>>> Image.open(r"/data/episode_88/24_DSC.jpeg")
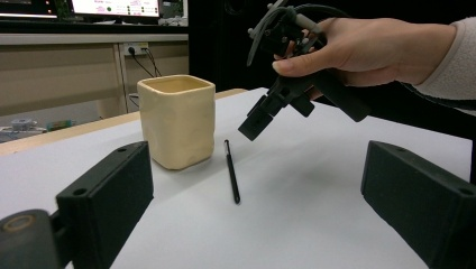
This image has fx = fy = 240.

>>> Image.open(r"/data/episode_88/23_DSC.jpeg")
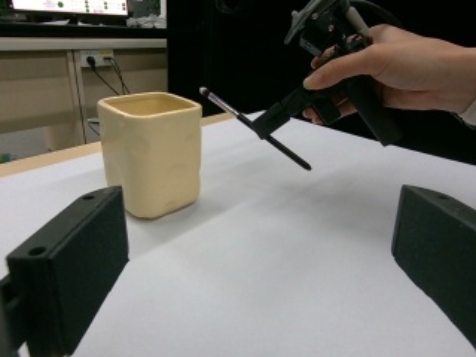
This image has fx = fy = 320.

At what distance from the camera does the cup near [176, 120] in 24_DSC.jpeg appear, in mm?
291 mm.
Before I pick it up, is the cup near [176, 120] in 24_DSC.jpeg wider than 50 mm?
Yes.
